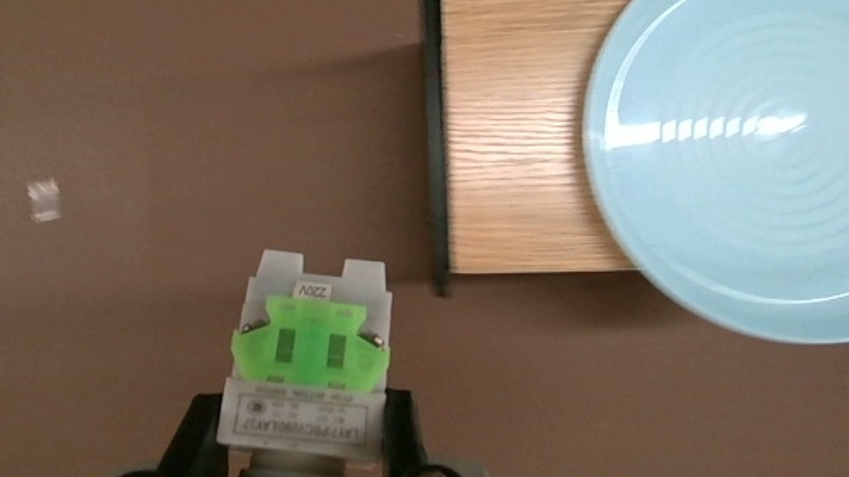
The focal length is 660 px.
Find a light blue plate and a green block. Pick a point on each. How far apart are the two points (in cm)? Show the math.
Light blue plate: pixel (734, 106), depth ≈ 30.1 cm
Green block: pixel (311, 343), depth ≈ 15.2 cm
Offset in the image plane ≈ 20.1 cm
Depth offset = 30.1 − 15.2 = 14.9 cm
Straight-line distance = √(offset in the image plane² + depth offset²) = √(20.1² + 14.9²) = 25.0 cm
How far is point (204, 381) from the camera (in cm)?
50.7
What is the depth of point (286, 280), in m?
0.165
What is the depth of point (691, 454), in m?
0.454
